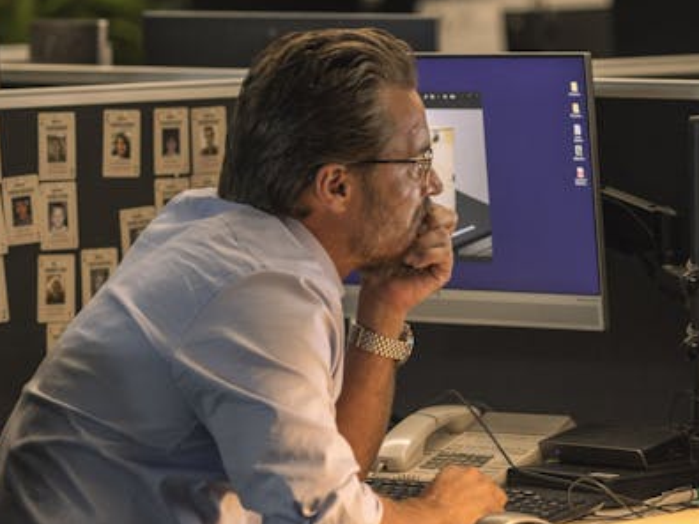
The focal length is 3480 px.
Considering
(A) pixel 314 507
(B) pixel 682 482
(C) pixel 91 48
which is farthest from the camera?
(C) pixel 91 48

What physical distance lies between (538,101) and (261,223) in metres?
0.92

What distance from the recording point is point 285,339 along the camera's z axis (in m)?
3.37

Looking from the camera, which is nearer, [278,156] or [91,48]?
[278,156]

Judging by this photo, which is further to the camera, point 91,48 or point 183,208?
point 91,48

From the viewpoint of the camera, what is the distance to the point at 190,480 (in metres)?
3.50

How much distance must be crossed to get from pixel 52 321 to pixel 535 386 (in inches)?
26.8

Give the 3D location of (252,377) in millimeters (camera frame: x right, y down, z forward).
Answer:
(-94, 112, 3350)

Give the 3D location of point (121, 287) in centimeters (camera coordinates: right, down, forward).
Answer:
(-23, 3, 354)

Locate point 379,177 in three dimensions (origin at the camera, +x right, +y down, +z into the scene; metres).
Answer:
(0.03, -0.09, 3.63)

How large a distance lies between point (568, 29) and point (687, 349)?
4641 millimetres

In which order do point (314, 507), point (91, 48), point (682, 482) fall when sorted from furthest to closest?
1. point (91, 48)
2. point (682, 482)
3. point (314, 507)

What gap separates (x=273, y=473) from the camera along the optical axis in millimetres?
3315

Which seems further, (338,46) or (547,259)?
(547,259)

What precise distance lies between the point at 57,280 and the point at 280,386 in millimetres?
1245

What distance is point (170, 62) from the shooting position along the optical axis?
6597mm

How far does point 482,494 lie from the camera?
12.3ft

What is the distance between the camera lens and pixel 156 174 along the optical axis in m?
4.67

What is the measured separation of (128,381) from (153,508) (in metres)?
0.13

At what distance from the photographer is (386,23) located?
593 centimetres

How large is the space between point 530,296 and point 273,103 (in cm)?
98

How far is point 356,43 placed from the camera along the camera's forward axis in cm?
362

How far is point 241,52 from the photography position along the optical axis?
6362 millimetres
